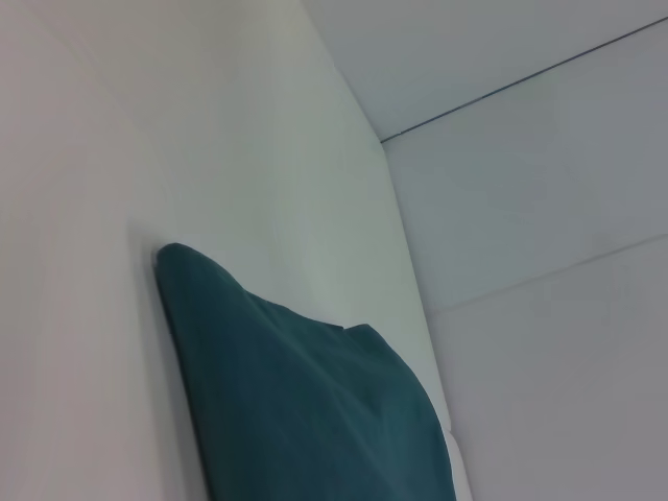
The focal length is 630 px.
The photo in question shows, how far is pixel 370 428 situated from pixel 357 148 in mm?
647

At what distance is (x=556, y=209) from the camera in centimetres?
101.4

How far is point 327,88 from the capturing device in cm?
91.0

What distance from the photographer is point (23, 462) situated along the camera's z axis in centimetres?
21.1

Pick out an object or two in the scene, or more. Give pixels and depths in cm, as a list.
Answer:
- shirt (304, 408): 31.1 cm
- table (85, 209): 29.1 cm

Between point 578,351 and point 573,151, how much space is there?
1.151ft

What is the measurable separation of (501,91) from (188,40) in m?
0.816

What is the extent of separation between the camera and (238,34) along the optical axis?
60.7 centimetres

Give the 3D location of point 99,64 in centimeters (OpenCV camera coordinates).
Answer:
(-12.4, -10.5, 35.1)

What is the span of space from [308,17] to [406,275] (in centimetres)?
41.6

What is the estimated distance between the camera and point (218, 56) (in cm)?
53.1

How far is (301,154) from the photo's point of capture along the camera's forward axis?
0.659m

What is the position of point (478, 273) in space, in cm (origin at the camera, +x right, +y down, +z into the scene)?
(24.1, 3.1, 101.3)

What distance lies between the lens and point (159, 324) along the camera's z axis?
31.1 centimetres

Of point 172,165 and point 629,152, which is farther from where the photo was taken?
point 629,152

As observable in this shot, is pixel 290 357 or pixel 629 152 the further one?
pixel 629 152

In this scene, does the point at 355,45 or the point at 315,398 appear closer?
the point at 315,398

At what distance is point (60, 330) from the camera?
9.79 inches
